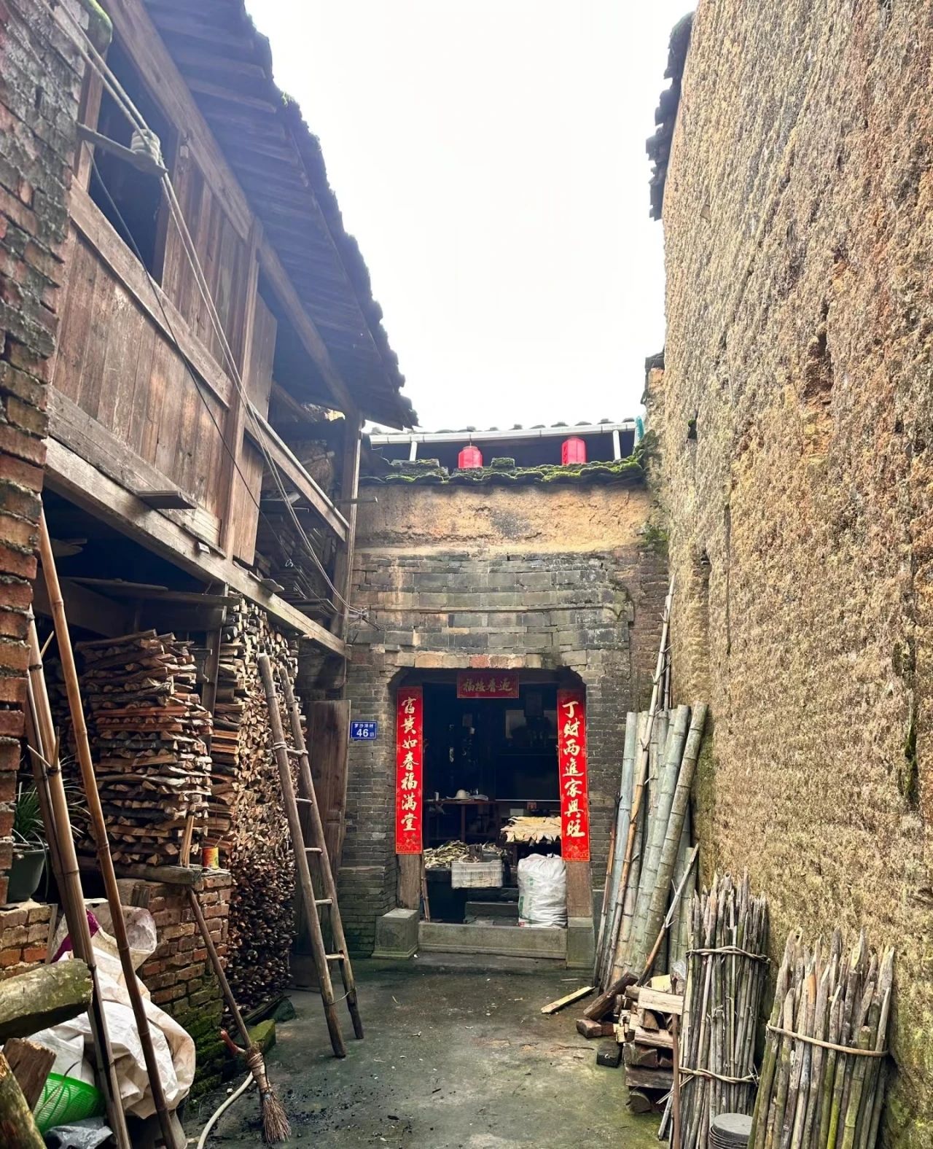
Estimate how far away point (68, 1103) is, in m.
3.010
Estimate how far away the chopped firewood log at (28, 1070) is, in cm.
197.1
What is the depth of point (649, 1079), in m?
4.773
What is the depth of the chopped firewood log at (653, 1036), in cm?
488.3
